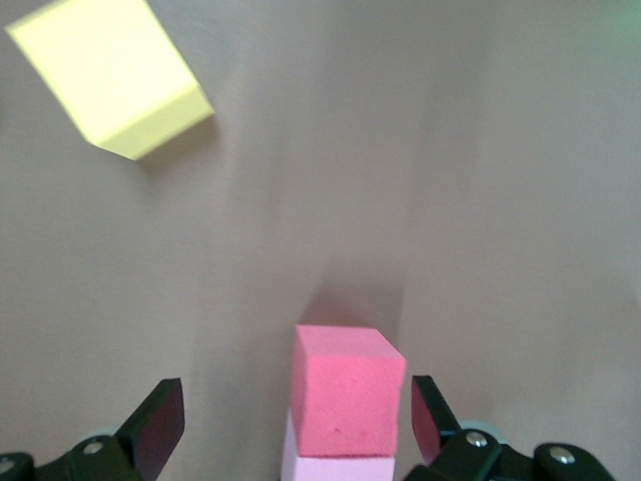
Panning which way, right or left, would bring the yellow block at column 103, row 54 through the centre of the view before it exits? left
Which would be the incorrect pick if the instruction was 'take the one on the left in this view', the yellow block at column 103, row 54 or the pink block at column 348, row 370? the pink block
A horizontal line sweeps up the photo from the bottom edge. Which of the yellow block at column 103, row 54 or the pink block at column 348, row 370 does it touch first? the pink block
